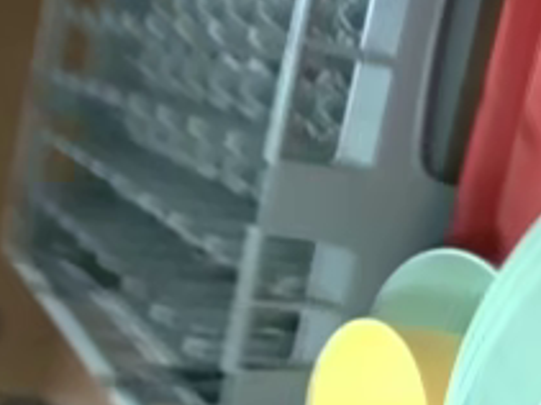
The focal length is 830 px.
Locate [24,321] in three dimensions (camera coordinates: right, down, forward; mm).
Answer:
(-233, 116, 874)

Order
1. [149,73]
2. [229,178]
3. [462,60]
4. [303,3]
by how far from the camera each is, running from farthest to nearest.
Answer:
1. [149,73]
2. [229,178]
3. [462,60]
4. [303,3]

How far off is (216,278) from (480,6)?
292 millimetres

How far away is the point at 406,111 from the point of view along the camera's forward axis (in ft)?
1.242

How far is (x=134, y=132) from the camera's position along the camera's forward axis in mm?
724

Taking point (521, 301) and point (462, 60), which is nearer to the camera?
point (521, 301)

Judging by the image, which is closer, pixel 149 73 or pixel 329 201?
pixel 329 201

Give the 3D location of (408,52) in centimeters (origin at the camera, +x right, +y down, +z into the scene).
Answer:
(6.3, -6.8, 37.2)

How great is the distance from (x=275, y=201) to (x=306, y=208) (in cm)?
1.6

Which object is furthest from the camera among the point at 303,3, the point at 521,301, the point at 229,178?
the point at 229,178

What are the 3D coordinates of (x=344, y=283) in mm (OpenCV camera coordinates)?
(36, 37, 388)

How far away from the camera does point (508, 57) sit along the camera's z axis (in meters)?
0.361

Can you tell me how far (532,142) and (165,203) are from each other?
34.8 cm

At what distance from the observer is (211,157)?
0.612 metres

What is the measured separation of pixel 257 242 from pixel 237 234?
21.2cm

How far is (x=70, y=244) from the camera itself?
718mm

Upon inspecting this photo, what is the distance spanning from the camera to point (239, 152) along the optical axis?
584 mm

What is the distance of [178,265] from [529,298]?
21.15 inches

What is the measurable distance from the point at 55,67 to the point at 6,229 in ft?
0.512

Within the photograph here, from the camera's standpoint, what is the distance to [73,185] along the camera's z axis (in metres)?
0.758

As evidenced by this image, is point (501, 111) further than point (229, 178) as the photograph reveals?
No

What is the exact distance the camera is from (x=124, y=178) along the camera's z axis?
27.44 inches

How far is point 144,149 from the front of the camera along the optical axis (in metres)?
0.716
